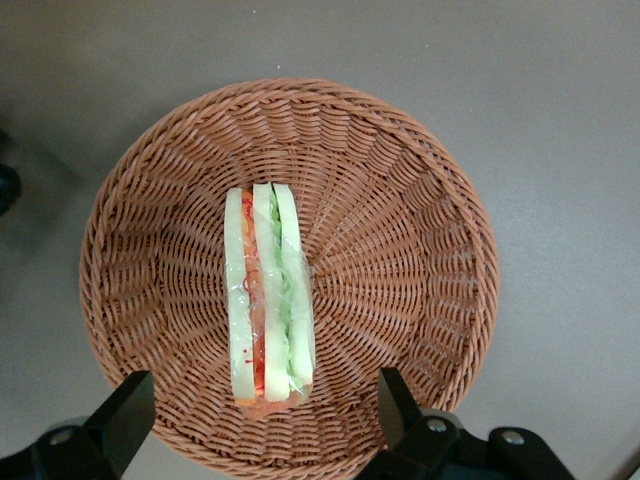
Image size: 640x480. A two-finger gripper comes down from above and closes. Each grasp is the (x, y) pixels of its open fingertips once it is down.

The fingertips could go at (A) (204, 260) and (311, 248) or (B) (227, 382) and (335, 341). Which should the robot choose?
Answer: B

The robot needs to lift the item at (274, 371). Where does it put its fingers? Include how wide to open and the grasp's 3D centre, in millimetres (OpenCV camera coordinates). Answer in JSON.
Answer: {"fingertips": [[225, 355], [327, 336]], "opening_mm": 62, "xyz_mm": [-28, 60, 229]}

